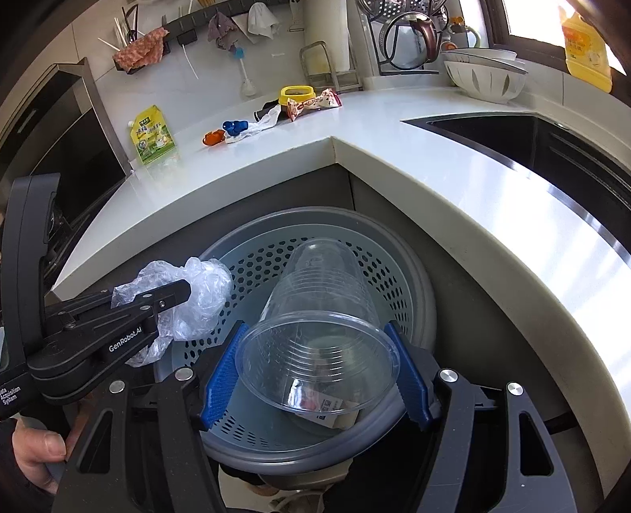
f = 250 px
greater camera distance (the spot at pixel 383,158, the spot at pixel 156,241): the spot at pixel 156,241
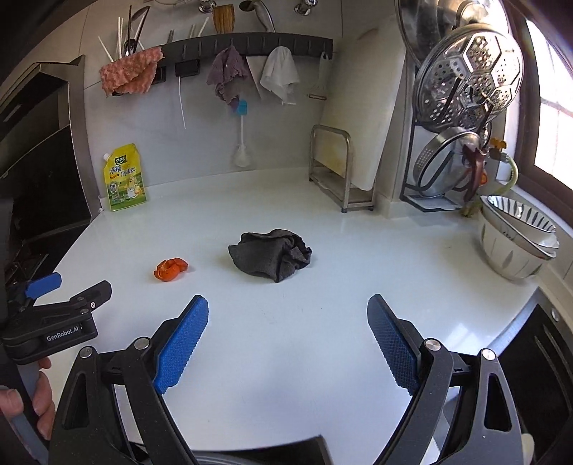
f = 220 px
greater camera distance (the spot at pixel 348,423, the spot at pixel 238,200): the spot at pixel 238,200
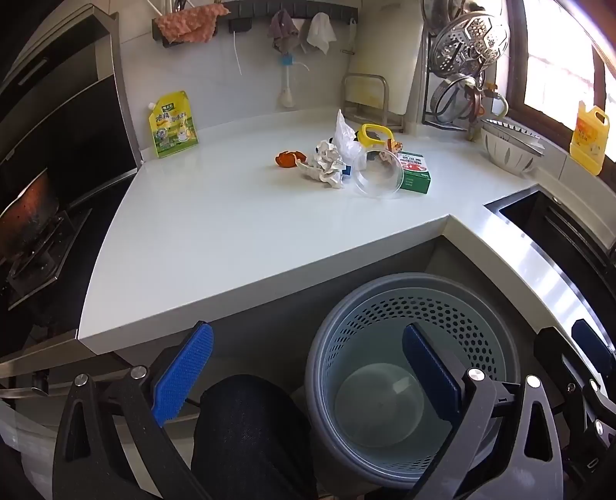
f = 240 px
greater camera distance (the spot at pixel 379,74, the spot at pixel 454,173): the spot at pixel 379,74
